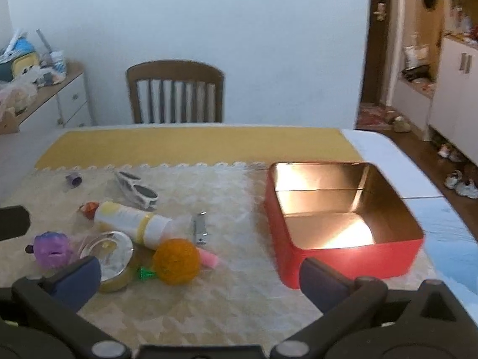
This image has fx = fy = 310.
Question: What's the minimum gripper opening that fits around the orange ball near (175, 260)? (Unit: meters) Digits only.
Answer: 0.05

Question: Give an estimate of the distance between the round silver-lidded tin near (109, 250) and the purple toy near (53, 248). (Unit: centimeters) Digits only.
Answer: 7

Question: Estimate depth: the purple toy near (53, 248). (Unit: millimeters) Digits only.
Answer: 343

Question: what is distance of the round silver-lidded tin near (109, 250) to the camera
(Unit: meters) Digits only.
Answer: 0.35

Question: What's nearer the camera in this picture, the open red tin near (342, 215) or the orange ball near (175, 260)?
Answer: orange ball

